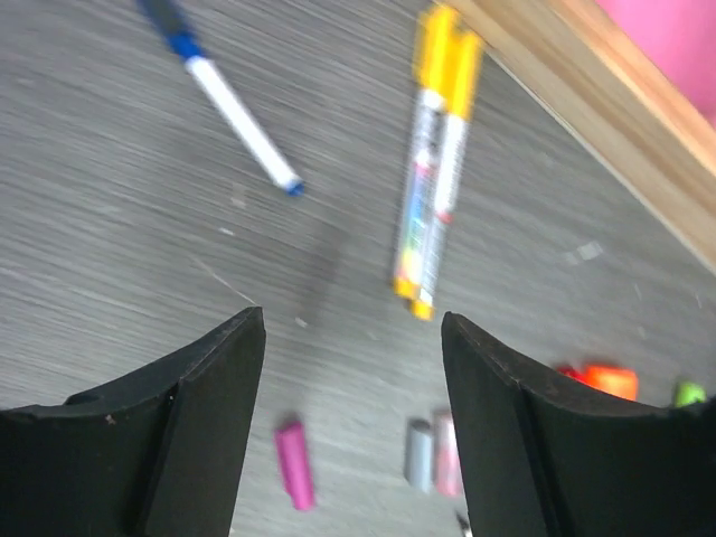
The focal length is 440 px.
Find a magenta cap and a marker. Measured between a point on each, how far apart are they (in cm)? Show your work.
Magenta cap: at (292, 450), depth ≈ 20.7 cm
Marker: at (465, 50), depth ≈ 21.2 cm
Gap across the image ≈ 20.9 cm
Depth gap = 21.2 - 20.7 = 0.5 cm
Straight-line distance = √(gap across the image² + depth gap²) = √(20.9² + 0.5²) = 20.9 cm
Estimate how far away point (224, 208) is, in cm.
20.5
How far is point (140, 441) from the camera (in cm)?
6.1
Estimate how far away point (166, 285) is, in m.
0.202
